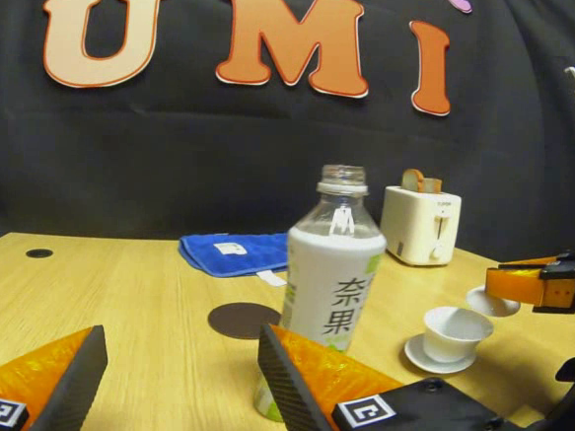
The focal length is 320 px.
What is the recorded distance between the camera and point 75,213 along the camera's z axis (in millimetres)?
580

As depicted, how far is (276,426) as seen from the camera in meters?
0.207

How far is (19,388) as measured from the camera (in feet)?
0.205

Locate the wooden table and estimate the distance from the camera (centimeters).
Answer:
(142, 299), 39.2 centimeters

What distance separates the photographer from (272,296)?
1.533ft

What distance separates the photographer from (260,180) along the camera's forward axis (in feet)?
2.306

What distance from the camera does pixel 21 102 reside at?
465 millimetres

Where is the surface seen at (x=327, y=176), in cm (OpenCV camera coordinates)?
(2.6, -2.7, 19.8)

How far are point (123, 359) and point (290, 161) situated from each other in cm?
57.0

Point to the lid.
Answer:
(487,301)

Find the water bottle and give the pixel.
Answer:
(331, 274)

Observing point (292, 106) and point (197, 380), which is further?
point (292, 106)

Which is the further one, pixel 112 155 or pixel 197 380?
pixel 112 155

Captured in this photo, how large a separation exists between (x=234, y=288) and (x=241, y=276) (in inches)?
2.15

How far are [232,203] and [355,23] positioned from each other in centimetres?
60.9

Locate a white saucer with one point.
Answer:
(430, 364)

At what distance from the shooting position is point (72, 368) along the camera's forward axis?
0.283 feet

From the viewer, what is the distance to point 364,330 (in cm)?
38.5

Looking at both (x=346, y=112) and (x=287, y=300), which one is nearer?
(x=287, y=300)

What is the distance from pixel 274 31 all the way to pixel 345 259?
66.3 cm

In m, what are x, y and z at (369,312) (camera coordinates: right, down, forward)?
(0.129, 0.157, 0.438)
